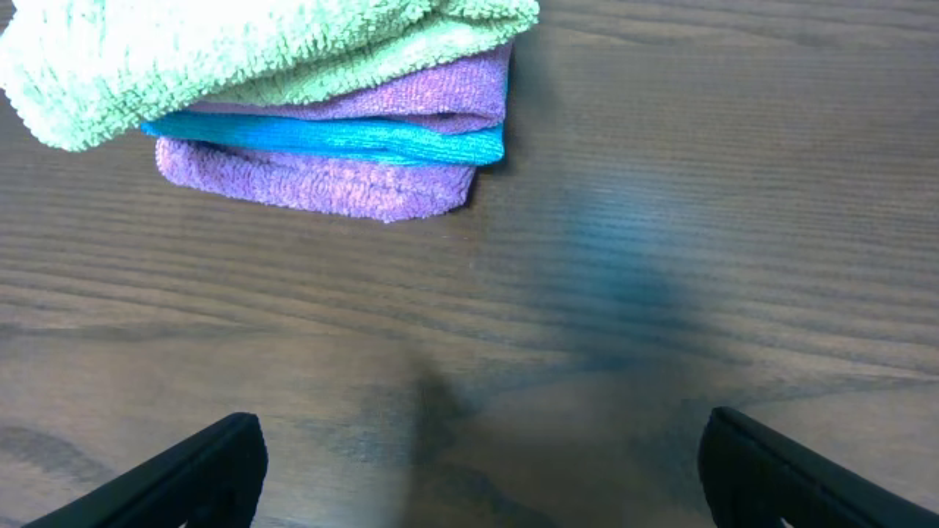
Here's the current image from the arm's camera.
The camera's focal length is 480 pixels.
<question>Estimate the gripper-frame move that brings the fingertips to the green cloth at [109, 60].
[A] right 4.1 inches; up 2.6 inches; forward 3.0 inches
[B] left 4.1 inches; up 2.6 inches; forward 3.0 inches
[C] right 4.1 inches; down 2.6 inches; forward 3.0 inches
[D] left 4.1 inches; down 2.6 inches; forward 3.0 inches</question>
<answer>B</answer>
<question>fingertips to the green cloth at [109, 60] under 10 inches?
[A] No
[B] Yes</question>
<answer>B</answer>
